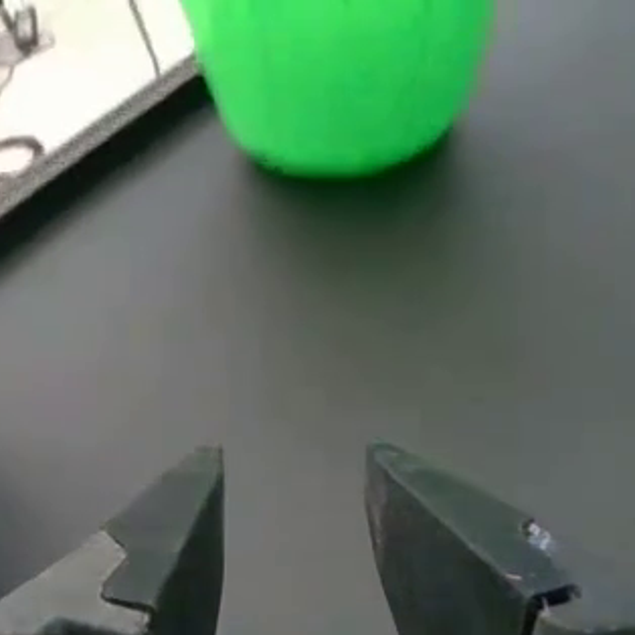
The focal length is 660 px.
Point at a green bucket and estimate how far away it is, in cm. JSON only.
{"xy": [340, 77], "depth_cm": 24.7}
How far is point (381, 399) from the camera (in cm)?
22.0
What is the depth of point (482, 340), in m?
0.23
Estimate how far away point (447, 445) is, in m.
0.20
